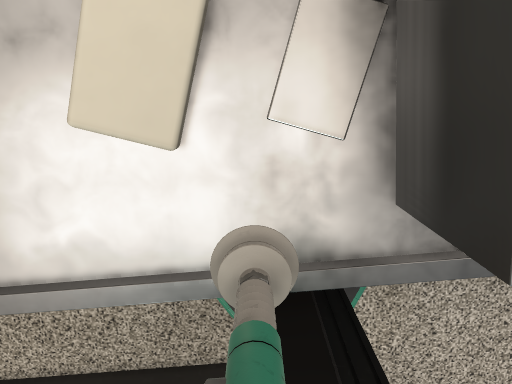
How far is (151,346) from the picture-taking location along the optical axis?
149.5cm

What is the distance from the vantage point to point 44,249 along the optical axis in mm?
489

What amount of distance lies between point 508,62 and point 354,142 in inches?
8.60

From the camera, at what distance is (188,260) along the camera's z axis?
1.621 feet

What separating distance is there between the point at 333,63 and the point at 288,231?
0.215m

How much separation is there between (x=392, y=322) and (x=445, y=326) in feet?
0.710

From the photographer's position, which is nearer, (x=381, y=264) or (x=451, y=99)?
(x=451, y=99)

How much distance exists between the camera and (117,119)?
42.1 centimetres

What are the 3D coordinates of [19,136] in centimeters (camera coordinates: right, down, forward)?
(-29.1, -6.8, 45.4)

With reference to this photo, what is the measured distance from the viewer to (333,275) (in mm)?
474

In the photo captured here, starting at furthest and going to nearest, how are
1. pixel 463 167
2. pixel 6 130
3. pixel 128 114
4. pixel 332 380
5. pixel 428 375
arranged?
pixel 428 375, pixel 332 380, pixel 6 130, pixel 128 114, pixel 463 167

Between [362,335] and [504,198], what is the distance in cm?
63.9

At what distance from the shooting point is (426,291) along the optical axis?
4.746ft

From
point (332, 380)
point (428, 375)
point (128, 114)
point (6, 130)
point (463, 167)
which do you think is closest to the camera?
point (463, 167)

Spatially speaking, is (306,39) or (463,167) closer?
(463,167)

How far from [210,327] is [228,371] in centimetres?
146.4

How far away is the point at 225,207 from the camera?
47.7 centimetres

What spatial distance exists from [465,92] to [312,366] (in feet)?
2.012

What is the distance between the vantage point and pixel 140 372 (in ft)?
4.919

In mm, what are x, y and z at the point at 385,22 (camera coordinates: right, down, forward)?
(150, -196, 427)

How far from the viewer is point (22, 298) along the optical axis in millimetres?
478

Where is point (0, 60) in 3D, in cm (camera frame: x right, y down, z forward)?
(-30.0, -15.4, 43.3)

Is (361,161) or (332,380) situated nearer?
(361,161)
